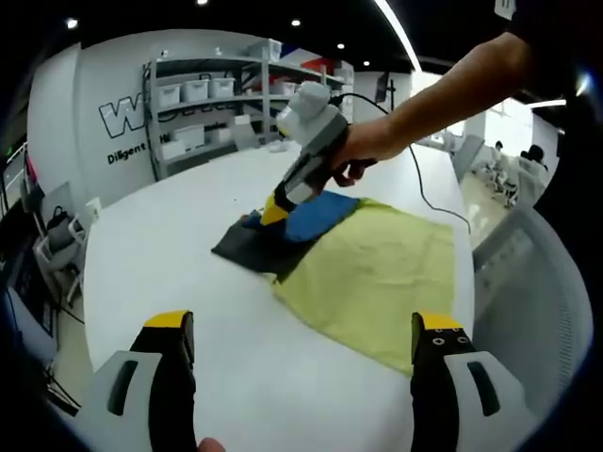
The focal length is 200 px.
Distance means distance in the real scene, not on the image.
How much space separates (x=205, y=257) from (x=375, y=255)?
11.69 inches

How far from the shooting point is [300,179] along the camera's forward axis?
0.248 metres

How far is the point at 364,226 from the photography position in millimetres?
405

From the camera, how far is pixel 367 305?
240 millimetres

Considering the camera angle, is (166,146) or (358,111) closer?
(166,146)

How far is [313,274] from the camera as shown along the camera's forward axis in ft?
0.959

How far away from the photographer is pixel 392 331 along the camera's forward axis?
20.1cm

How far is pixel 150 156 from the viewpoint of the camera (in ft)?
5.893

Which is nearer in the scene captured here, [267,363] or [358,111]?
[267,363]

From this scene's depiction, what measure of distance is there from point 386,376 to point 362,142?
268 millimetres

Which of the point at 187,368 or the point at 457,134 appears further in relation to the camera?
the point at 457,134

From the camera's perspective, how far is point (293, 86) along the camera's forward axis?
265.1 cm

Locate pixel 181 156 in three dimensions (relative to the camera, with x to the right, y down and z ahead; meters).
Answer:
(-1.282, -0.711, 1.693)

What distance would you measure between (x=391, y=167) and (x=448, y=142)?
16.434 feet

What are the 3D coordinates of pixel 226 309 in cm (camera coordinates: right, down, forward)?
(-10.5, 11.1, 23.5)

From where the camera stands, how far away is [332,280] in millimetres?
282

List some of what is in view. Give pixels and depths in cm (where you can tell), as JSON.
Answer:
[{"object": "yellow-green template", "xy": [377, 273], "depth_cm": 28.8}, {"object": "wall carry pale bins", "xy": [196, 89], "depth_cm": 153.6}, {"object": "garment", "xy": [283, 231]}, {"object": "white worktop", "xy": [188, 282], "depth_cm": 27.0}]

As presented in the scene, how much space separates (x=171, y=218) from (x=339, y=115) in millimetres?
477
